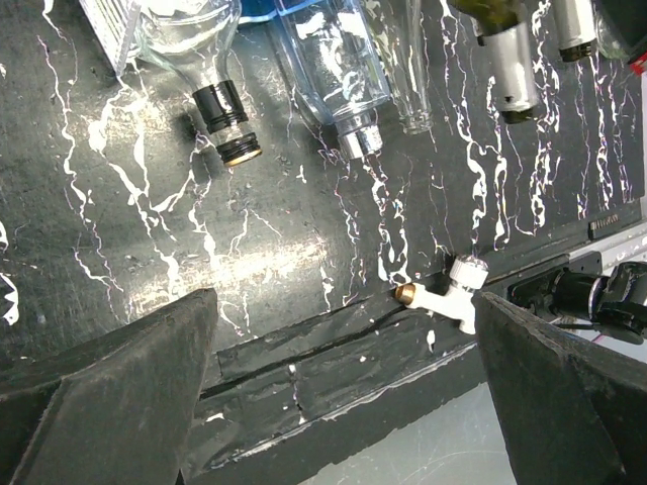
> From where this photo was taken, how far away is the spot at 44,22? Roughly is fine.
It's 30 centimeters away.
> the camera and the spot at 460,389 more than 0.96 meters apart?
no
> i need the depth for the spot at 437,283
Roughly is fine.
It's roughly 48 centimeters from the lens.
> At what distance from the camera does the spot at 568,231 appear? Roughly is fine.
Close to 59 centimeters.
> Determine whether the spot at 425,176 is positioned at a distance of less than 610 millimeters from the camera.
yes
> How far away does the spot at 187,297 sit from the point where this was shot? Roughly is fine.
Close to 13 centimeters.
